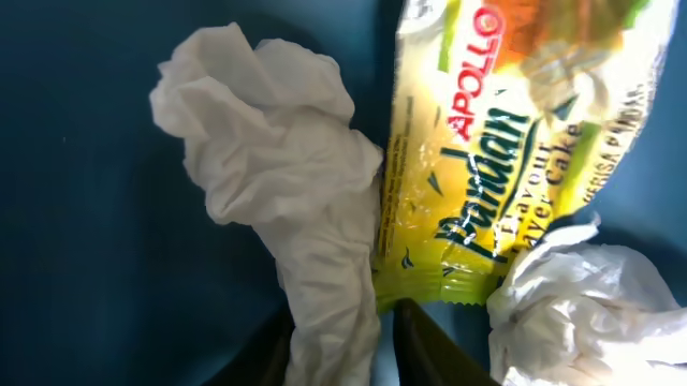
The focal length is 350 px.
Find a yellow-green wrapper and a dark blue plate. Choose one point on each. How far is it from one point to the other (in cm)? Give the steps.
Yellow-green wrapper: pixel (471, 183), depth ≈ 8.4 cm
Dark blue plate: pixel (87, 267), depth ≈ 9.5 cm
Gap across the image ≈ 10.4 cm
Depth gap = 9.5 - 8.4 = 1.1 cm
Straight-line distance = √(gap across the image² + depth gap²) = √(10.4² + 1.1²) = 10.5 cm
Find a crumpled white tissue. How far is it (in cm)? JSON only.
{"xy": [268, 150], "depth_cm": 7.3}
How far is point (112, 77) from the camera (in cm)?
9.4
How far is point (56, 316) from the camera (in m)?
0.095
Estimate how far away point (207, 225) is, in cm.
9.8
